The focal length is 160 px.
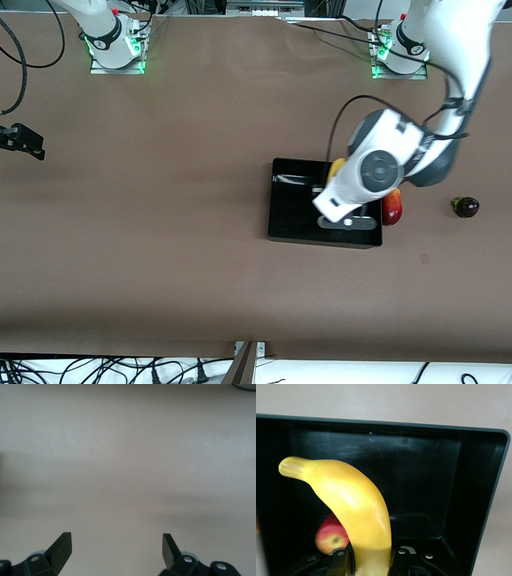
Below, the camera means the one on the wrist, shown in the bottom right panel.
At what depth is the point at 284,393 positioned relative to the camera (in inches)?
9.61

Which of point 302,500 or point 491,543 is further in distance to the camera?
point 491,543

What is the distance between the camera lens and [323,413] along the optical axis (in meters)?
0.256

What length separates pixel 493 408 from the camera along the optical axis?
26.5cm

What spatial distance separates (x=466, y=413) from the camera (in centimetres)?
26.5

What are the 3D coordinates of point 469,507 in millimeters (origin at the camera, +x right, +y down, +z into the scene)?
(138, 42, 251)

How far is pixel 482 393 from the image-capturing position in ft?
0.841

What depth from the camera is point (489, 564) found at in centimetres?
37.3

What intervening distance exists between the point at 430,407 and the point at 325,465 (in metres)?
0.218

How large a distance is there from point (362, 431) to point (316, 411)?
81 millimetres

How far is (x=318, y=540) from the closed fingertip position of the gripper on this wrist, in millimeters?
147

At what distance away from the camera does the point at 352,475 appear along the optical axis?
120 millimetres

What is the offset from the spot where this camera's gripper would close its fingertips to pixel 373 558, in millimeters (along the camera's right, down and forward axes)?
(1, -2, -42)

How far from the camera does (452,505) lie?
0.995 feet

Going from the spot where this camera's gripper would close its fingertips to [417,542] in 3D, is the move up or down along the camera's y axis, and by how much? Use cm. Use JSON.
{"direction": "down", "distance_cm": 6.6}

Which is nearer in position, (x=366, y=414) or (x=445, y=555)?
(x=366, y=414)

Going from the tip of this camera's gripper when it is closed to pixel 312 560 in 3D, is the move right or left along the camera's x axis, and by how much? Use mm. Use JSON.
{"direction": "left", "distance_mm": 40}

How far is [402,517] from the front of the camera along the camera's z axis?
0.319 metres

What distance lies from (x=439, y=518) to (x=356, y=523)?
250mm

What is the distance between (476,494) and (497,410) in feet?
0.510

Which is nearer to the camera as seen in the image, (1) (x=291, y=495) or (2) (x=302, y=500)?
(1) (x=291, y=495)

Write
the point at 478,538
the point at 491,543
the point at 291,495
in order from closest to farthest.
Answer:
1. the point at 478,538
2. the point at 291,495
3. the point at 491,543

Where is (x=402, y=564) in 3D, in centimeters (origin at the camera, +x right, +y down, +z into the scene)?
(1.1, 5.3, 10.0)

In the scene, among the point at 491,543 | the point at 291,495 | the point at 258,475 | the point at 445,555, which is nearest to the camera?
the point at 258,475

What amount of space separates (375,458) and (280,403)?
0.580 feet

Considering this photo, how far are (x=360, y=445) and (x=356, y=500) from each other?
17.9 centimetres

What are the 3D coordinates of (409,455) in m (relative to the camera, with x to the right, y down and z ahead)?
(0.044, -0.048, 0.282)
